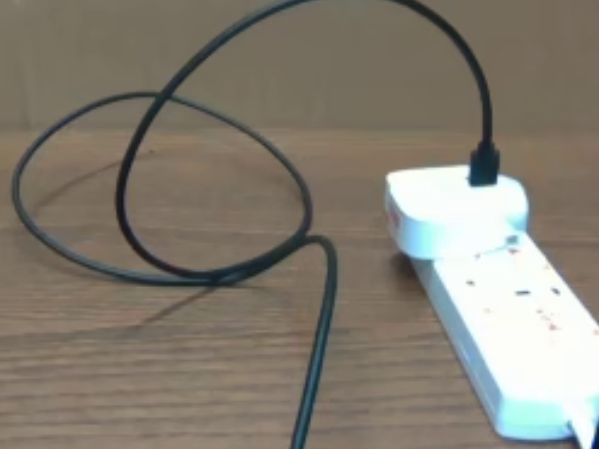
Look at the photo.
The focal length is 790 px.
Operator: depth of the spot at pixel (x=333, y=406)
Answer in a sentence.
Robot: The spot at pixel (x=333, y=406) appears at a camera distance of 366 millimeters.
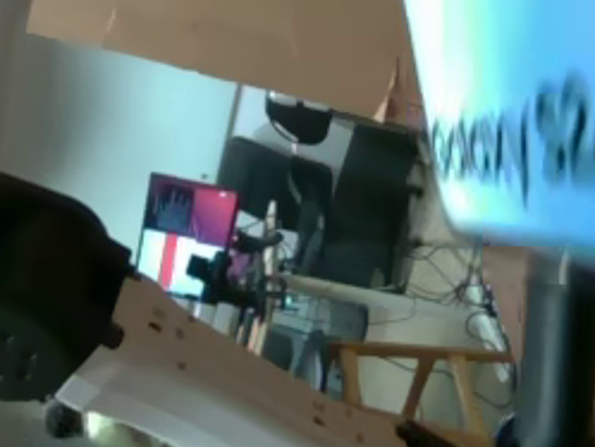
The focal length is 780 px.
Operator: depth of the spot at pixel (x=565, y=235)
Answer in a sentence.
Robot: The spot at pixel (x=565, y=235) appears at a camera distance of 85 millimeters.
